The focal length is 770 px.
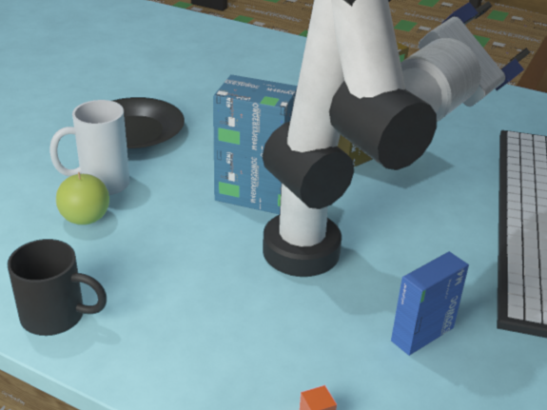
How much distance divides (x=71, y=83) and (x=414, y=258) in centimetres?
68.7

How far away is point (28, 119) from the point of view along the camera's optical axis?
3.970ft

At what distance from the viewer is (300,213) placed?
893 millimetres

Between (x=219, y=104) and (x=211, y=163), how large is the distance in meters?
0.180

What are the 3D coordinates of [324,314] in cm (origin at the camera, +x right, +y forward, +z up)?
(5.8, 87.7, -12.5)

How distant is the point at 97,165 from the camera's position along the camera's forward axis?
1.020m

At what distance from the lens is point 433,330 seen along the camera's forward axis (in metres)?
0.836

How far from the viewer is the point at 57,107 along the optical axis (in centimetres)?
124.3

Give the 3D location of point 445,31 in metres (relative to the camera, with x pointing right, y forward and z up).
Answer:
(0.191, 0.864, 0.192)

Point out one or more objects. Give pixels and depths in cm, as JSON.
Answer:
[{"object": "box", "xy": [428, 302], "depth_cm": 79.6}, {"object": "mug", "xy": [53, 295], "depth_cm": 80.3}]

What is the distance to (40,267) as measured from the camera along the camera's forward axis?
86.1 centimetres

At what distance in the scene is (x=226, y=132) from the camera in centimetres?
97.9

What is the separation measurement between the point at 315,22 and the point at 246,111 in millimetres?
196

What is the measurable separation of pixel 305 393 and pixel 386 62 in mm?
331

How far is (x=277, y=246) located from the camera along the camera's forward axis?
91.7cm
